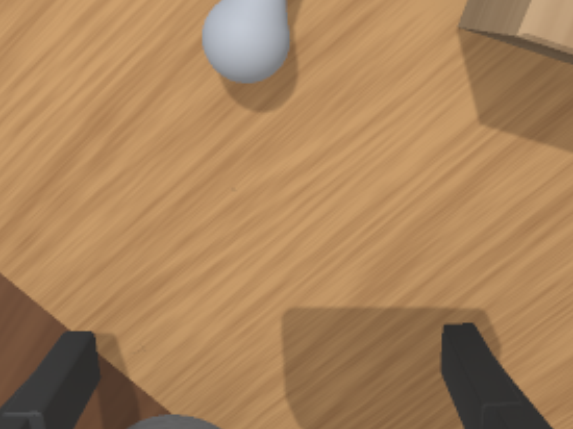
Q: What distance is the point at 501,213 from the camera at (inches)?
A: 6.6 inches
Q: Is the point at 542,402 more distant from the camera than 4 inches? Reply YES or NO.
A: YES
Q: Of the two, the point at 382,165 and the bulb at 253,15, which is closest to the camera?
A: the bulb at 253,15
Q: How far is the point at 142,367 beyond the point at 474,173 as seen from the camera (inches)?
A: 1.1 inches
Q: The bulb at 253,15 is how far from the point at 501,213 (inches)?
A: 3.9 inches
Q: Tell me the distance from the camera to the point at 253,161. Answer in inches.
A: 6.3 inches
